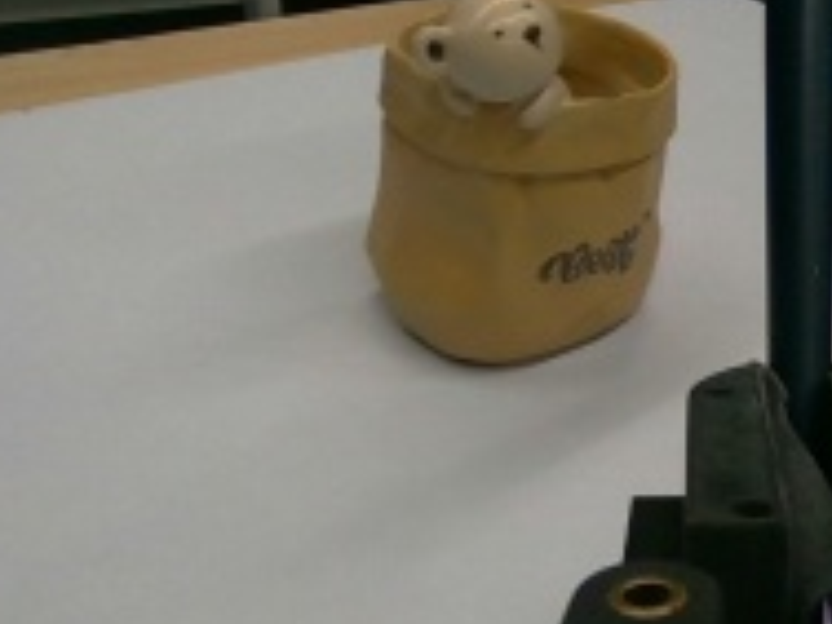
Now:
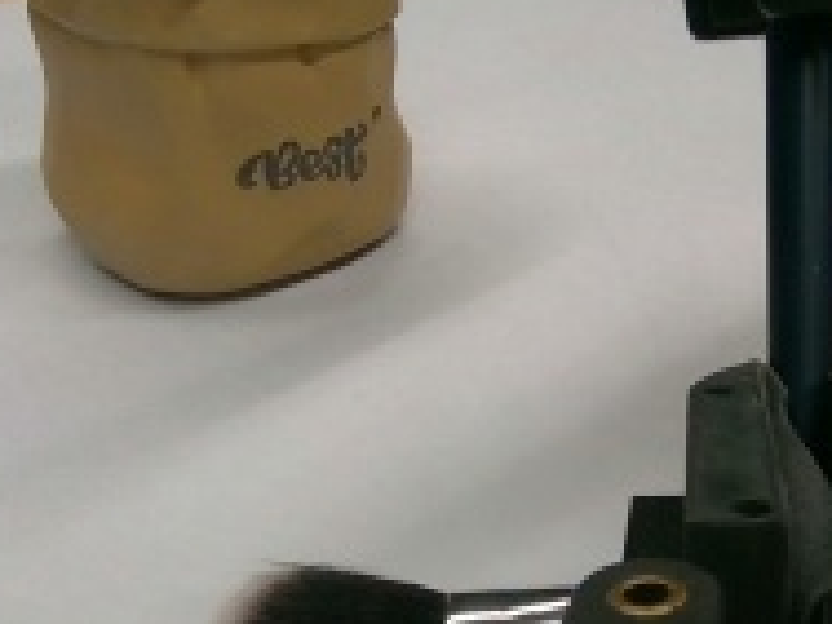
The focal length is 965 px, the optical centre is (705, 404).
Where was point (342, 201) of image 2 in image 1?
[611, 289]
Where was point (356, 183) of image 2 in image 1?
[623, 275]
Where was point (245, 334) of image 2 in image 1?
[529, 400]
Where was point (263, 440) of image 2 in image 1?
[557, 500]
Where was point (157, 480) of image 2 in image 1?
[481, 530]
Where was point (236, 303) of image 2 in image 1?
[517, 370]
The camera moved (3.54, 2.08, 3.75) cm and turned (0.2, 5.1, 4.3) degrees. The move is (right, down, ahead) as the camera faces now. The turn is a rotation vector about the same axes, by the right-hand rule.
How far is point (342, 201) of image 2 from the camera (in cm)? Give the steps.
Match in image 1: (611, 289)
Lens distortion: small
Corrected for the turn = (611, 289) rotated by (-0.2, -5.1, -4.3) degrees = (515, 302)
Shift in x = 515 - 342 = 173 px
Pixels from centre = 515 - 705 = -190 px
Depth = (focal length * move right - pixels from centre * move ahead) / shift = (965 * 3.54 - (-190) * 3.75) / 173 = (3416.1 - (-712.5)) / 173 = 4128.6 / 173 = 23.9 cm
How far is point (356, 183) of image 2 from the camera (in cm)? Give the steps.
Match in image 1: (623, 275)
Lens distortion: small
Corrected for the turn = (623, 275) rotated by (-0.2, -5.1, -4.3) degrees = (526, 287)
Shift in x = 526 - 356 = 170 px
Pixels from centre = 526 - 705 = -179 px
Depth = (focal length * move right - pixels from centre * move ahead) / shift = (965 * 3.54 - (-179) * 3.75) / 170 = (3416.1 - (-671.25)) / 170 = 4087.35 / 170 = 24.0 cm
